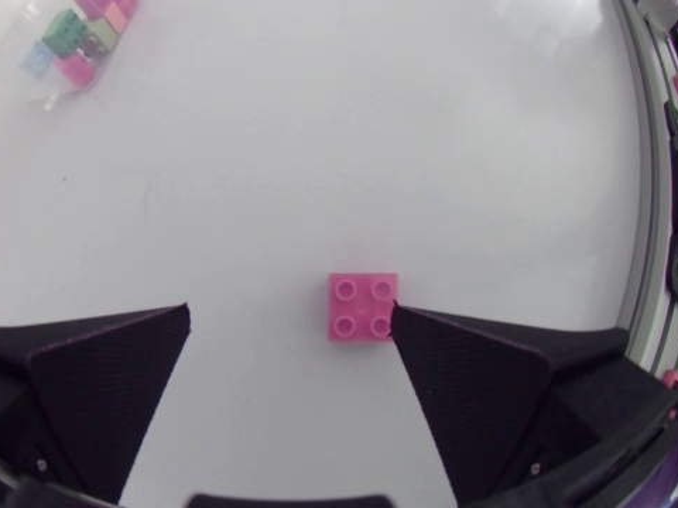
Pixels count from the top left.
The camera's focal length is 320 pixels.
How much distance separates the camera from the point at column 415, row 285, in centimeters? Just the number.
16.1
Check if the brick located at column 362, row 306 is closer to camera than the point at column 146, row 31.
Yep.
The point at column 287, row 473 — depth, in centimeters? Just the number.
15.0
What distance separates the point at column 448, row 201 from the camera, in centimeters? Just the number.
16.6
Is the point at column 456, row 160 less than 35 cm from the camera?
Yep.
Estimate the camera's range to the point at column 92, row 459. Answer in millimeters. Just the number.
43
